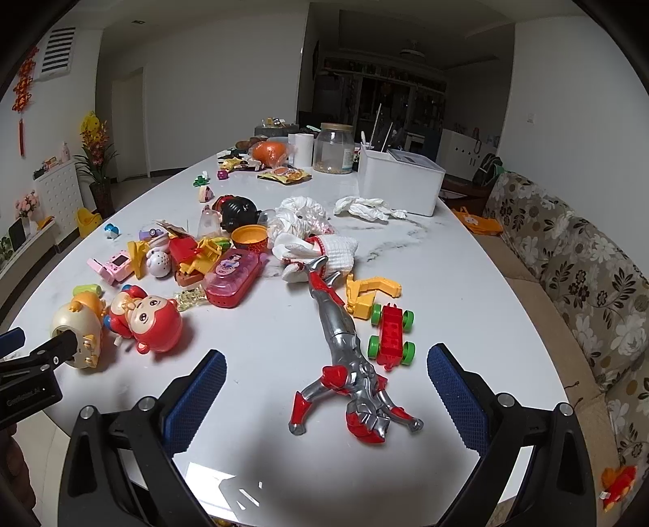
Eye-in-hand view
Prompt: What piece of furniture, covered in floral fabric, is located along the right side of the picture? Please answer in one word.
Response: Sofa

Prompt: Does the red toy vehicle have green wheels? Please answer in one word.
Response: Yes

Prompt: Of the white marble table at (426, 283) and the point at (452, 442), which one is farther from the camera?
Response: the white marble table at (426, 283)

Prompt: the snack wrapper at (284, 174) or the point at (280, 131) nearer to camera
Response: the snack wrapper at (284, 174)

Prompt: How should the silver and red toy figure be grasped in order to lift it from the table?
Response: Close the gripper gently around its torso and lift it slowly.

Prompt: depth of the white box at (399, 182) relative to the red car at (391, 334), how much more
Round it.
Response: roughly 0.23 m

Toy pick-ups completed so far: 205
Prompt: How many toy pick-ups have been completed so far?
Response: 205 toy pick-ups

